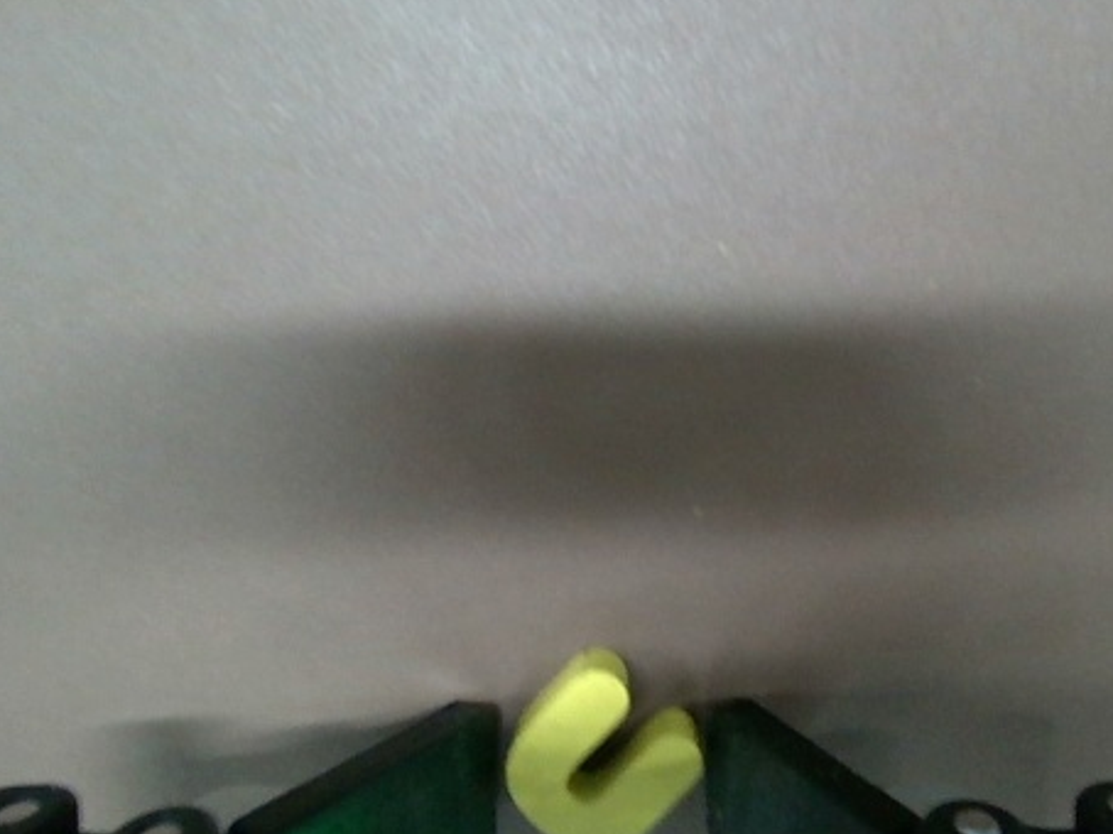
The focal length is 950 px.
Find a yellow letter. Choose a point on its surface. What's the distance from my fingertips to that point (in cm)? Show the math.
Where the fingertips would meet: pixel (602, 706), depth: about 16.4 cm
Yellow letter: pixel (596, 813), depth: about 13.2 cm
Ahead = object depth - fingertip depth = 13.2 - 16.4 = -3.2 cm
Right of the fingertips: about 0.1 cm
Down from the fingertips: about 0.3 cm
Total distance = sqrt(ahead^2 + right^2 + down^2) = sqrt((-3.2)^2 + 0.1^2 + 0.3^2) = 3.2 cm
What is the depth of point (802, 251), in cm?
13.1
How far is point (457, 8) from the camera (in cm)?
12.6
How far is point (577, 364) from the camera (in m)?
0.132
